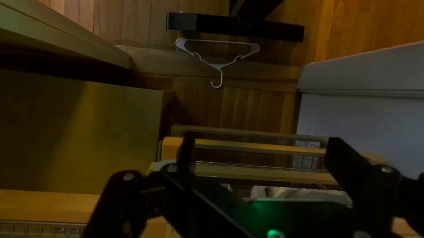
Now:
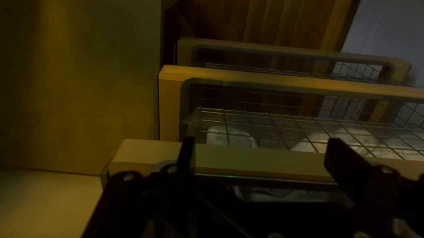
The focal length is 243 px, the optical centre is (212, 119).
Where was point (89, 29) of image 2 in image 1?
[108, 118]
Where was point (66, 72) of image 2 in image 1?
[82, 151]
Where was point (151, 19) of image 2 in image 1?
[154, 112]
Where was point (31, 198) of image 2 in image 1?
out of view
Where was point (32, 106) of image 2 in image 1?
[44, 181]
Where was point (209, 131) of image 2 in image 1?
hidden
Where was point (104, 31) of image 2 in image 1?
[119, 120]
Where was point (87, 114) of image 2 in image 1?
[92, 186]
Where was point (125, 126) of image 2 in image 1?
hidden
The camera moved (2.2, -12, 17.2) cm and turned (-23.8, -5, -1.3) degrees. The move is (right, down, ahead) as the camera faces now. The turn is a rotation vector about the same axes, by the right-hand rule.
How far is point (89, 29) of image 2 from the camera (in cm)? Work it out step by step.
Same point in image 1: (108, 118)
Lens distortion: small
Corrected for the turn = (108, 118) rotated by (23.8, 5, 1.3) degrees = (125, 10)
Shift in x = 125 - 89 = 36 px
Pixels from centre = 125 - 212 = -87 px
Depth = (focal length × move right - pixels from centre × move ahead) / shift = (243 × 2.2 - (-87) × 17.2) / 36 = (534.6 - (-1496.4)) / 36 = 2031 / 36 = 56.4 cm
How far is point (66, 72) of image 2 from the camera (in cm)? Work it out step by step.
Same point in image 1: (82, 151)
Lens distortion: small
Corrected for the turn = (82, 151) rotated by (23.8, 5, 1.3) degrees = (105, 46)
Shift in x = 105 - 66 = 39 px
Pixels from centre = 105 - 212 = -107 px
Depth = (focal length × move right - pixels from centre × move ahead) / shift = (243 × 2.2 - (-107) × 17.2) / 39 = (534.6 - (-1840.4)) / 39 = 2375 / 39 = 60.9 cm
